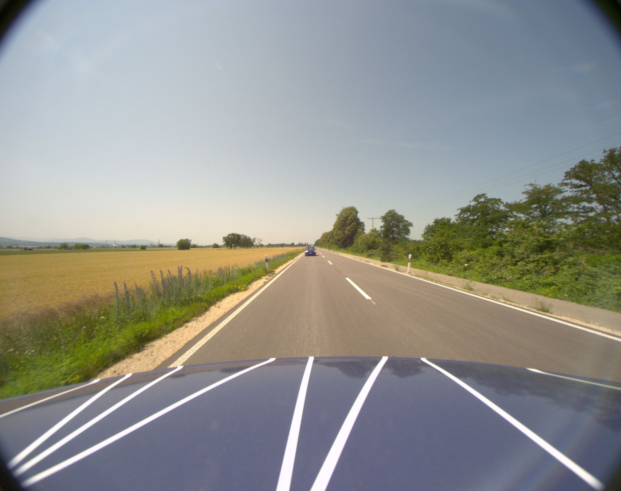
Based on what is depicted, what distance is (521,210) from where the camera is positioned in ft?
113

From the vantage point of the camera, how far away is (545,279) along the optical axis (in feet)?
29.7

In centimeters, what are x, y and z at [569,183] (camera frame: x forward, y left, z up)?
(2787, -3299, 827)

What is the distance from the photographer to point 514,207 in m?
36.9

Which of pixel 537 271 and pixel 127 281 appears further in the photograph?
pixel 127 281

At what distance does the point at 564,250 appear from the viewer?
973cm

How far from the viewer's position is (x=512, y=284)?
9.67 m

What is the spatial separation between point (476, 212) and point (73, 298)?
59280 millimetres

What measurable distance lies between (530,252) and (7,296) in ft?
81.2

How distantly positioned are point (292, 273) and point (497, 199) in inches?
1903

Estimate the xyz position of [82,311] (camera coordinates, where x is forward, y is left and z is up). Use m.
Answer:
(4.58, 4.81, -1.34)

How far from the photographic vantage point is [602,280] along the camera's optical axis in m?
8.54

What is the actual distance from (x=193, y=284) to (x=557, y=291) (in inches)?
484

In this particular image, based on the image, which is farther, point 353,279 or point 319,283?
point 353,279

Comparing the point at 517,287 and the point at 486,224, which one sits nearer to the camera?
the point at 517,287

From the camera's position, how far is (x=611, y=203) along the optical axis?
983 inches

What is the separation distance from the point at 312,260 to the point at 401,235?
64106 mm

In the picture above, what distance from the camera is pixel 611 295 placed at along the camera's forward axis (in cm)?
644

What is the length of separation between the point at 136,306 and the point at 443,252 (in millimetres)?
19504

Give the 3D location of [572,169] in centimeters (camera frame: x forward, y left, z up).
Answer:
(2757, -3300, 992)

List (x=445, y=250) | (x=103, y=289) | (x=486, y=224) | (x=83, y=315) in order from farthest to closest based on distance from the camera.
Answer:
(x=486, y=224)
(x=445, y=250)
(x=103, y=289)
(x=83, y=315)

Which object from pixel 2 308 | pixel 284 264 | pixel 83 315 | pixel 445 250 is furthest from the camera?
pixel 284 264

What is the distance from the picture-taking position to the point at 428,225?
184 ft
